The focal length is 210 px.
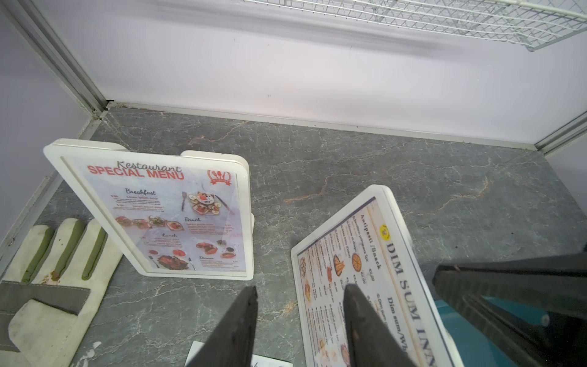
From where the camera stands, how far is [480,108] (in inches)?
20.28

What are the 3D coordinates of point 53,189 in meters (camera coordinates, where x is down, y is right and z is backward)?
(0.015, -0.429, -0.365)

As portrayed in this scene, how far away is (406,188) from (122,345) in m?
0.545

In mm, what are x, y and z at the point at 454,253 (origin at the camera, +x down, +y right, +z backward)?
(132, 306, -398)

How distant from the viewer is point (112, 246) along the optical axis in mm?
323

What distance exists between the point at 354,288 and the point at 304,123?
460 millimetres

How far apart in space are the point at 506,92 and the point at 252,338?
0.696 meters

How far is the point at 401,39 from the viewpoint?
39.7 centimetres

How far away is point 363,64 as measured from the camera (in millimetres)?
432

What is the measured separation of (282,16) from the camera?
1.206ft

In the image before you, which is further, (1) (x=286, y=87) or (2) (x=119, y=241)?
(1) (x=286, y=87)

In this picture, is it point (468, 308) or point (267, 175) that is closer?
point (468, 308)

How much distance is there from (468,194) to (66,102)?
2.944 feet

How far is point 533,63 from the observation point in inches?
17.01

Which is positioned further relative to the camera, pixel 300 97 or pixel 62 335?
pixel 300 97

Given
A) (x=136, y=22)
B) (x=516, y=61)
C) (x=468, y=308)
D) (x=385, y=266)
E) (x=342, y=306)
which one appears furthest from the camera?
(x=516, y=61)

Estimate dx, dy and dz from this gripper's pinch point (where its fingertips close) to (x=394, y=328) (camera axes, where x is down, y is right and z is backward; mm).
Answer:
(50, 72, -55)

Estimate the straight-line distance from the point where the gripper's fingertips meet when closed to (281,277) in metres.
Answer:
0.262

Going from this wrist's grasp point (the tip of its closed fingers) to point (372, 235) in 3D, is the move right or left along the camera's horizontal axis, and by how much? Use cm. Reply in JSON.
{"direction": "right", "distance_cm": 6.4}

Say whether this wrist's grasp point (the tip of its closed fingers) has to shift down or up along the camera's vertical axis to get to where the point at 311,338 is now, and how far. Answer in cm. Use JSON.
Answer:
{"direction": "down", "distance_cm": 14.2}

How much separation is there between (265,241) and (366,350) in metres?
0.309

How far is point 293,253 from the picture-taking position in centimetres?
34.3

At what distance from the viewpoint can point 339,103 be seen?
502 millimetres

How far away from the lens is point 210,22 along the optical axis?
14.74 inches

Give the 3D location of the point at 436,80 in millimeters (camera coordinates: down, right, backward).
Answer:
(-210, 314, -459)

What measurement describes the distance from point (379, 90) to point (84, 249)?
61.6cm

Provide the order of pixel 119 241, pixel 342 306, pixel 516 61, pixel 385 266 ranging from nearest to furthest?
pixel 385 266 → pixel 342 306 → pixel 119 241 → pixel 516 61
